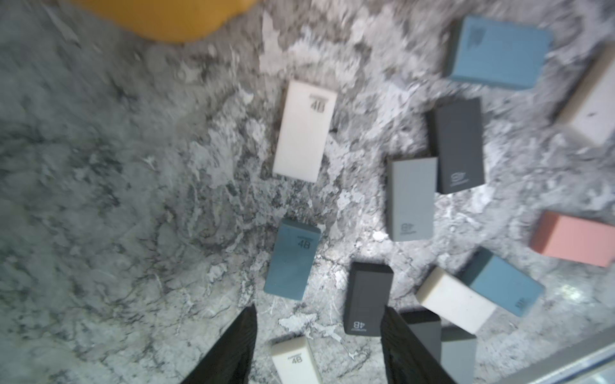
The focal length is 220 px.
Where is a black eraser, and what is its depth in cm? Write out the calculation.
Pixel: (367, 297)
Opposite edges: (346, 296), (388, 302)
Size in pixels = √((388 - 346)² + (302 - 296)²) = 42 px
Real size ≈ 2.6 cm
Distance from the camera = focal length × real size / size in pixels = 220 × 2.6 / 42 = 13.6 cm
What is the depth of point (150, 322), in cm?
14.4
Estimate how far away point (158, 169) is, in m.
0.121
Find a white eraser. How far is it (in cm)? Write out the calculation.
Pixel: (294, 363)
Opposite edges: (276, 370), (313, 357)
Size in pixels = √((313 - 276)² + (370 - 357)²) = 39 px
Real size ≈ 2.6 cm
Distance from the camera = focal length × real size / size in pixels = 220 × 2.6 / 39 = 14.7 cm
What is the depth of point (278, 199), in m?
0.127
